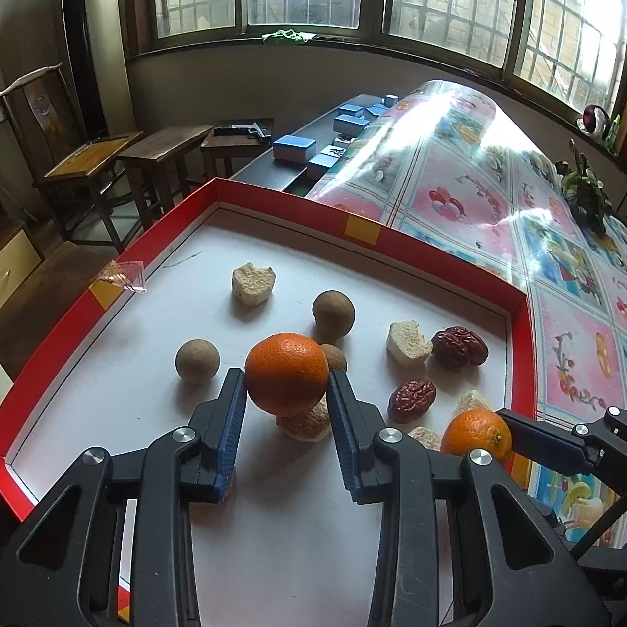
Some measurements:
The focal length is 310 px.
Would the orange at <287, 366> go between two walls 2 inches apart? (yes/no) Answer: Yes
For a 2 inches opening, is the brown round fruit at <334, 310> narrow enough? (yes/no) Answer: Yes
Can you see whether the orange at <287, 366> or the brown round fruit at <334, 310> is farther from the camera? Answer: brown round fruit
